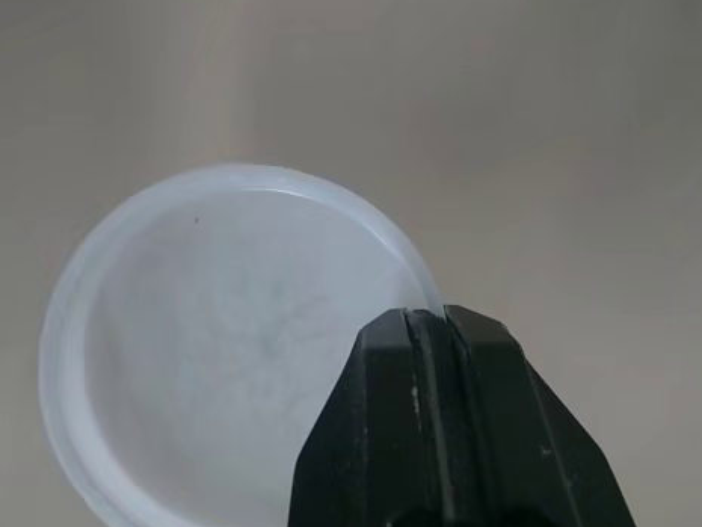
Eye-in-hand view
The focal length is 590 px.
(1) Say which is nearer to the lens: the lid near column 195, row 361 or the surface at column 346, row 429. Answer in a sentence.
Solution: That would be the surface at column 346, row 429.
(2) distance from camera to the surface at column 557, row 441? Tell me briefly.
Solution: Maybe 6.2 centimeters.
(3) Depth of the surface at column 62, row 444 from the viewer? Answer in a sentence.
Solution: That's 9.6 centimeters.
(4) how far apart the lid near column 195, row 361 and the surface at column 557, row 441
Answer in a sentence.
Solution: I'd say 6.6 centimeters.
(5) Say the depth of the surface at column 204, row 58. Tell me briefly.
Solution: About 15.3 centimeters from the camera.
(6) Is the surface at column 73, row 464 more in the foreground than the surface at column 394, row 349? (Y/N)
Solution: N
